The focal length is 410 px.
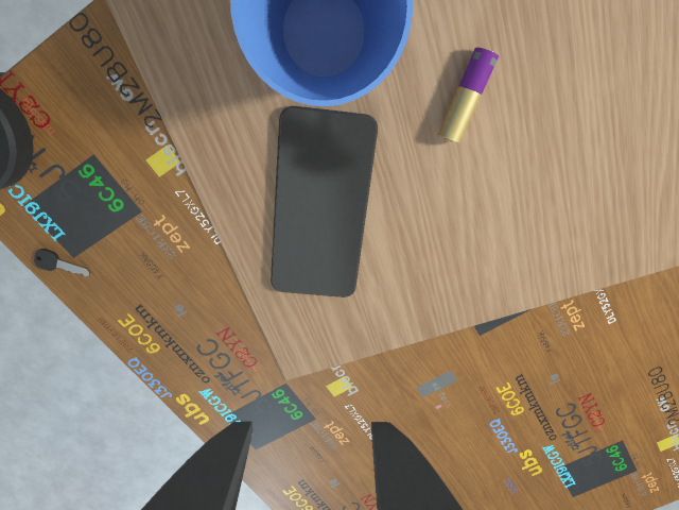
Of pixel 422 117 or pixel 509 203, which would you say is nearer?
pixel 422 117

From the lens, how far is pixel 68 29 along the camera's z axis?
0.974 ft

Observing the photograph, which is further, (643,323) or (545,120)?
(643,323)

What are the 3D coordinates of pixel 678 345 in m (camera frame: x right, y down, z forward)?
(0.340, 0.091, 0.415)

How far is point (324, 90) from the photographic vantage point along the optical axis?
25.2 cm

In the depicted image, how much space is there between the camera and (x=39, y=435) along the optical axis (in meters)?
1.348

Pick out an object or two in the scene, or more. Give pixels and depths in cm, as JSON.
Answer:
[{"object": "cup", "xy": [321, 45], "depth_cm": 30.0}, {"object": "phone", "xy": [320, 200], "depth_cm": 33.9}, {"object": "key", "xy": [54, 262], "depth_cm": 36.1}, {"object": "battery", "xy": [468, 95], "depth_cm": 30.2}]

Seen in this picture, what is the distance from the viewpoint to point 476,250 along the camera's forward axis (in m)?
0.368

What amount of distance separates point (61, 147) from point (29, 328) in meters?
1.144

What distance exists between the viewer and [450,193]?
0.348m

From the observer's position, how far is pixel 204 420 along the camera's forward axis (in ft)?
1.427

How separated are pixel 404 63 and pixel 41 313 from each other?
1290 millimetres

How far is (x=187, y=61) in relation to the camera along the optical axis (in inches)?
12.00

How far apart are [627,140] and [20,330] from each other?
1.479 meters

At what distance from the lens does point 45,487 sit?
143.5 centimetres

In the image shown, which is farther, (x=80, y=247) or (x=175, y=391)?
(x=175, y=391)

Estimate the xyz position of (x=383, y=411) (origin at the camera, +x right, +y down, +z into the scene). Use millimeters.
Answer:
(47, 165, 437)

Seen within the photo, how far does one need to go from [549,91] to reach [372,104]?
136 millimetres
